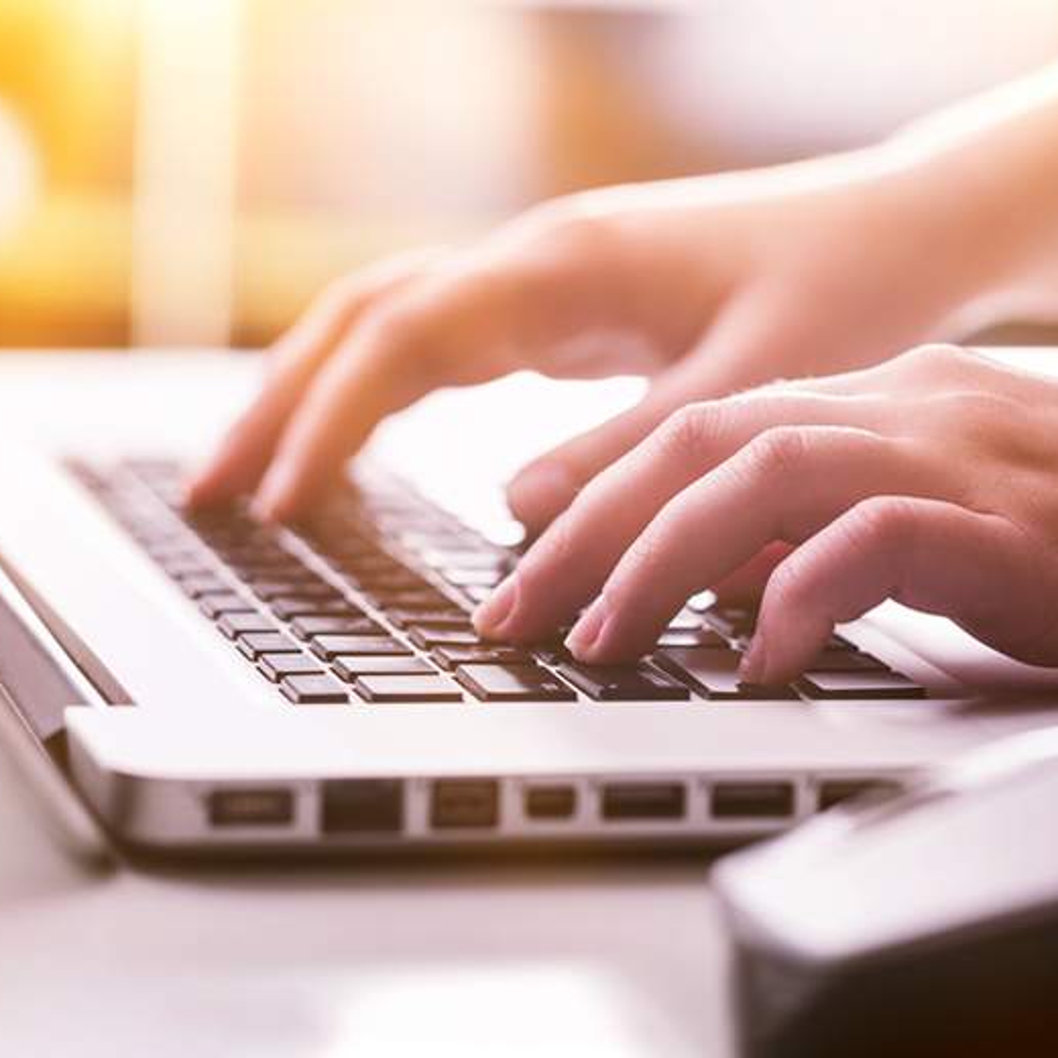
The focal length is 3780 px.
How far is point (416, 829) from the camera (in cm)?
55.9
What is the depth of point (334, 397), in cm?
85.2
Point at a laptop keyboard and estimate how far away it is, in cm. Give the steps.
Pixel: (416, 609)
Edges: (76, 477), (918, 690)
Apparent span = sqrt((918 - 76)^2 + (690 - 477)^2) = 869 px
True span: about 16.0 cm
Distance = focal length * true span / apparent span = 3780 * 16.0 / 869 = 69.6 cm
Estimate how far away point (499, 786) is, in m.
0.559
